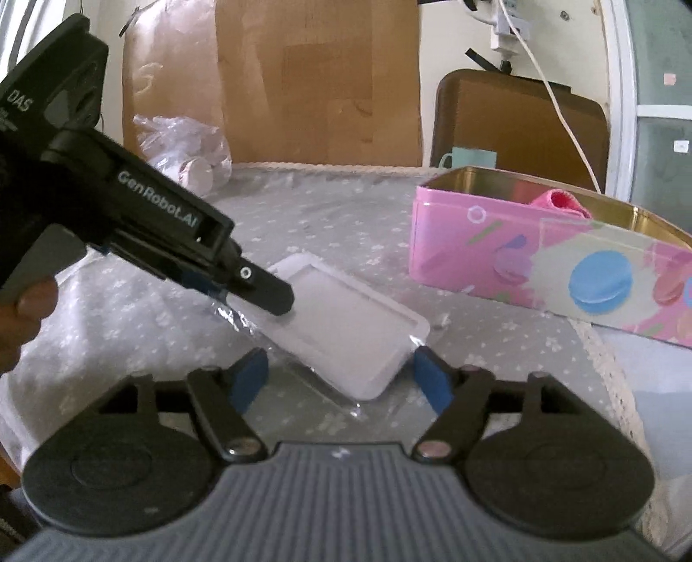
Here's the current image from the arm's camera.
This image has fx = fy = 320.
Operator: does the camera sit more than 100 centimetres from point 305,59
True or false?
Robot: False.
Operator: What's the distance from my viewpoint to point 439,394 (cm)?
Robot: From the lens, point 439,394 is about 10.0 centimetres away.
Operator: Am I right that point 360,334 is closer to the camera than point 134,65, or not? True or false?
Robot: True.
Operator: Could you check if point 361,149 is closer to the camera than 40 centimetres? True or false?
Robot: False.
Operator: Give me the depth of point 432,41. Use cm.
Robot: From where the picture was taken, point 432,41 is about 44.7 centimetres away.
